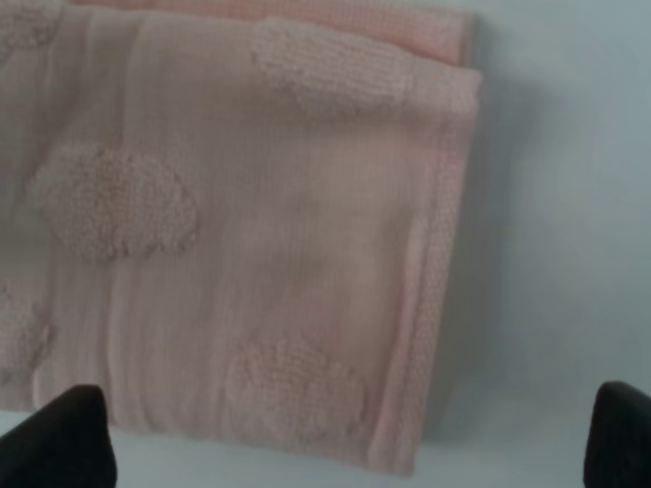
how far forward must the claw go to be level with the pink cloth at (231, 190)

5.8 centimeters.

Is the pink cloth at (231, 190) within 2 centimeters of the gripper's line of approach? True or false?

False.

